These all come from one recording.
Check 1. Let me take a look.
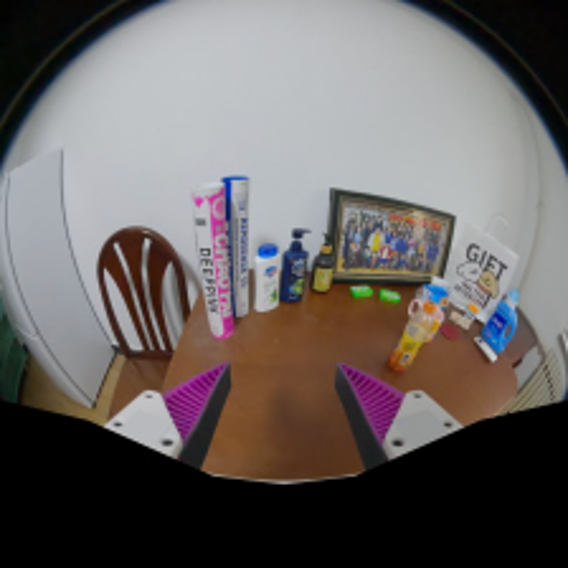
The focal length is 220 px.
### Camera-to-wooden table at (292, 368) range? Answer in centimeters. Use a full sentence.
In camera coordinates, the wooden table at (292, 368) has a depth of 51.4 centimetres.

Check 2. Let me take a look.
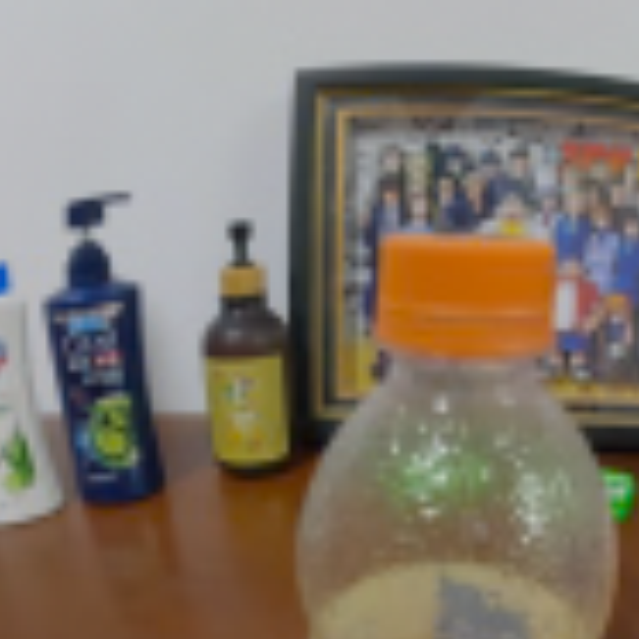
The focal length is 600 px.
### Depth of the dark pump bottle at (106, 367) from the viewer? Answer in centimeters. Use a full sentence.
Along the camera's viewing axis, the dark pump bottle at (106, 367) is 43.9 centimetres out.

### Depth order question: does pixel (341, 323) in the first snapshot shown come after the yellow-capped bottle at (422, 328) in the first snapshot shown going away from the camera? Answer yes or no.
yes

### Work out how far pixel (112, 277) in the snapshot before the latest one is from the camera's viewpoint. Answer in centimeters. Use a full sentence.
Seen from the camera, pixel (112, 277) in the snapshot before the latest one lies at a depth of 67.0 centimetres.

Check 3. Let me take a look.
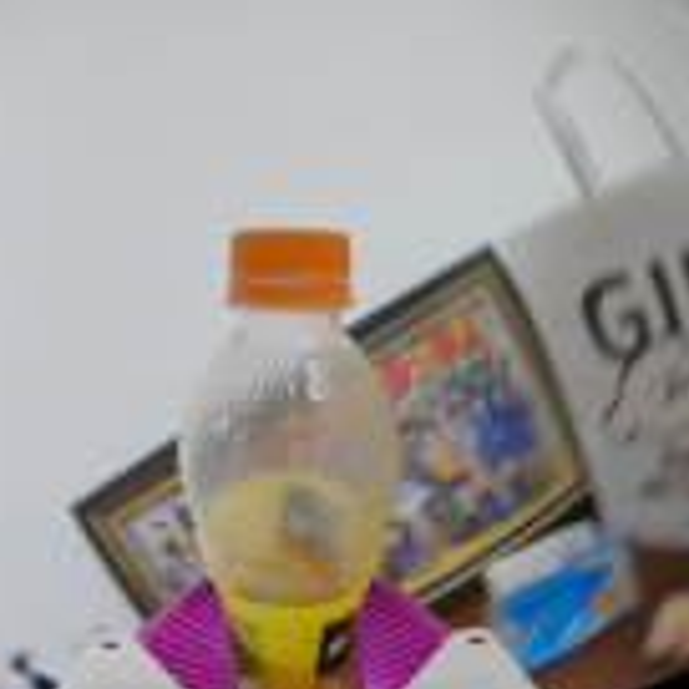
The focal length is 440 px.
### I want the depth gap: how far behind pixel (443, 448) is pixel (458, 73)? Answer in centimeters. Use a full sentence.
The distance from the camera to pixel (458, 73) exceeds that to pixel (443, 448) by 7.5 centimetres.

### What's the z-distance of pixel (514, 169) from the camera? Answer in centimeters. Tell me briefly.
In camera coordinates, pixel (514, 169) has a depth of 57.2 centimetres.

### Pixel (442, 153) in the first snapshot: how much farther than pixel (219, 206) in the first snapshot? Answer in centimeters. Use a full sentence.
Seen from the camera, pixel (442, 153) in the first snapshot lies further off than pixel (219, 206) in the first snapshot by about 25.3 centimetres.

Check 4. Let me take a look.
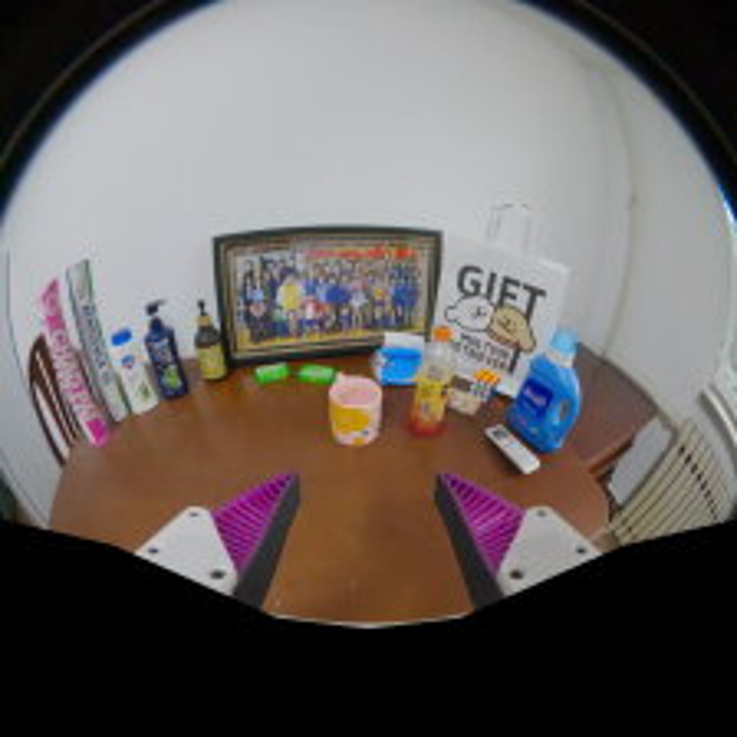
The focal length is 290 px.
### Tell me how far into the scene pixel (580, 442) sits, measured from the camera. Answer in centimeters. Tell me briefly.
From the lens, pixel (580, 442) is about 67.7 centimetres away.

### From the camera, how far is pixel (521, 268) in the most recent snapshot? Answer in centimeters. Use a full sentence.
Seen from the camera, pixel (521, 268) in the most recent snapshot lies at a depth of 53.5 centimetres.

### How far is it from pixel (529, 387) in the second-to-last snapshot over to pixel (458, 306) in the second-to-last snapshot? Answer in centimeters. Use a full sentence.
Taking depth into account, pixel (529, 387) in the second-to-last snapshot and pixel (458, 306) in the second-to-last snapshot are 13.1 centimetres apart.

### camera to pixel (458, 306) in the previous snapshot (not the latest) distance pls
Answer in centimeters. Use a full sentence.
The distance from the camera to pixel (458, 306) in the previous snapshot (not the latest) is 51.3 centimetres.

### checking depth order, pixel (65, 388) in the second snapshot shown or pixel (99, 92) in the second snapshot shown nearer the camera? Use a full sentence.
Pixel (65, 388) in the second snapshot shown and pixel (99, 92) in the second snapshot shown differ in depth, and the closer of them is pixel (65, 388) in the second snapshot shown.

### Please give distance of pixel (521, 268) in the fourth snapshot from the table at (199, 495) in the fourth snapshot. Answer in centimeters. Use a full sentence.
The distance separating pixel (521, 268) in the fourth snapshot and the table at (199, 495) in the fourth snapshot is roughly 76.7 centimetres.

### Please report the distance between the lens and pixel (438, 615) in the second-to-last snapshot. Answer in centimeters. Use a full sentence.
Pixel (438, 615) in the second-to-last snapshot appears at a camera distance of 45.6 centimetres.

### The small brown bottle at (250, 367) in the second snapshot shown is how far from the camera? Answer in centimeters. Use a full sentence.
The distance from the camera to the small brown bottle at (250, 367) in the second snapshot shown is 47.1 centimetres.

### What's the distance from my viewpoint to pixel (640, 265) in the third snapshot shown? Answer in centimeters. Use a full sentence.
The z-distance from the camera to pixel (640, 265) in the third snapshot shown is 29.0 centimetres.

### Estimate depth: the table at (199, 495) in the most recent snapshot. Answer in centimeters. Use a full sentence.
Looking through the camera, the table at (199, 495) in the most recent snapshot is about 38.5 centimetres away.

